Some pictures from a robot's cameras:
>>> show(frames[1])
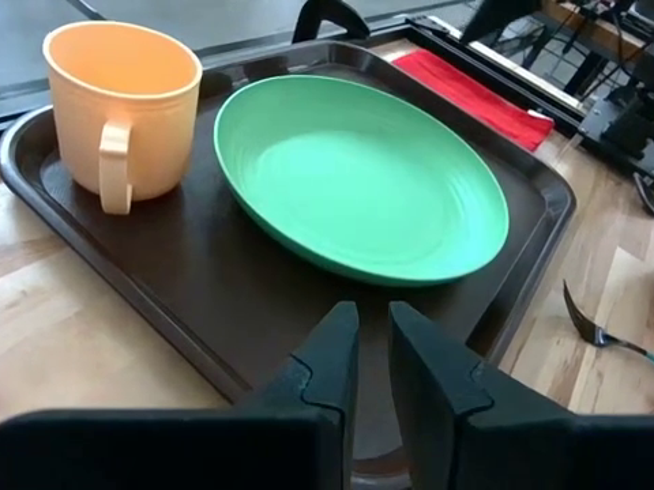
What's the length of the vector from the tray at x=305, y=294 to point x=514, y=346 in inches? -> 6.5
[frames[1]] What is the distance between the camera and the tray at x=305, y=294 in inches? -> 12.0
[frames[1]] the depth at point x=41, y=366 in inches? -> 9.0
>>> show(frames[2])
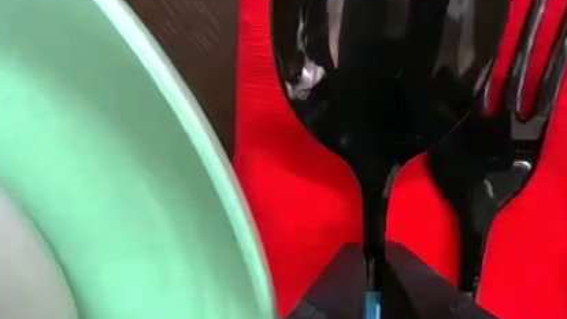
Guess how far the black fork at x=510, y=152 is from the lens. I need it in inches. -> 3.7
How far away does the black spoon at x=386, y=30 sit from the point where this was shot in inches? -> 3.3
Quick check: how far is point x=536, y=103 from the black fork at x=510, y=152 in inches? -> 0.5
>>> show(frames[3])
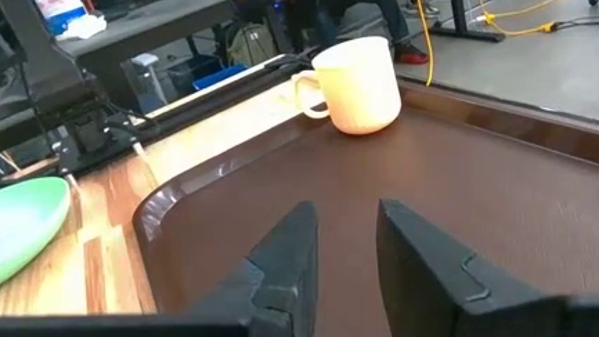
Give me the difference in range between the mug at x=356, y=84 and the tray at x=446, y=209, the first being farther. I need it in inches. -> 4.6
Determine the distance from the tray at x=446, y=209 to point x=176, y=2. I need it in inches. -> 45.7
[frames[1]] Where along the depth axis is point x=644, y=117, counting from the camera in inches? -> 23.0
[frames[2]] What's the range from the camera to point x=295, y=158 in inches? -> 4.2
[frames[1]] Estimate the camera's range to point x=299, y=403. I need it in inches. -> 2.4
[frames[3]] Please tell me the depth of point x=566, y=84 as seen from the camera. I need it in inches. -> 87.4
